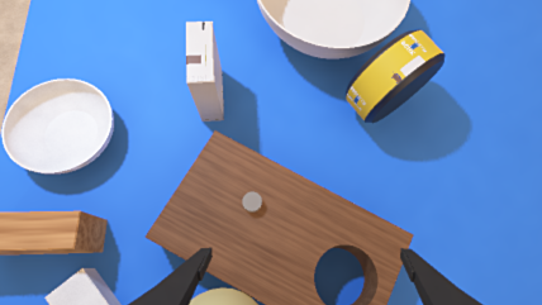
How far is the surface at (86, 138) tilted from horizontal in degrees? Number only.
1
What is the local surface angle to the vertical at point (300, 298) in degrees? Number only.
90
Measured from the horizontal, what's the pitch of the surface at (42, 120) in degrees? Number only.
27
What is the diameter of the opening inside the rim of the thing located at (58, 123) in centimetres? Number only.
7.9
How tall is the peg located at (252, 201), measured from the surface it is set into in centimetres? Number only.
0.8
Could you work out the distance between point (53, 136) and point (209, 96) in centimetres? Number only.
14.3
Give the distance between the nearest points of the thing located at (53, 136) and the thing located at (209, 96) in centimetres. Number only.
6.8
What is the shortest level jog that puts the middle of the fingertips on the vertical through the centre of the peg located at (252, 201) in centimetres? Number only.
4.9
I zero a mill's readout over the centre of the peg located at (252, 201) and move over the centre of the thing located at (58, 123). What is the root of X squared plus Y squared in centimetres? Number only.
16.9
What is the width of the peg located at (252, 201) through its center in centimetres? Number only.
1.4
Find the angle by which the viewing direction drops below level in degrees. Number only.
72
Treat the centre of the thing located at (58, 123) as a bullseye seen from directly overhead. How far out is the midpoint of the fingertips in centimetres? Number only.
21.3
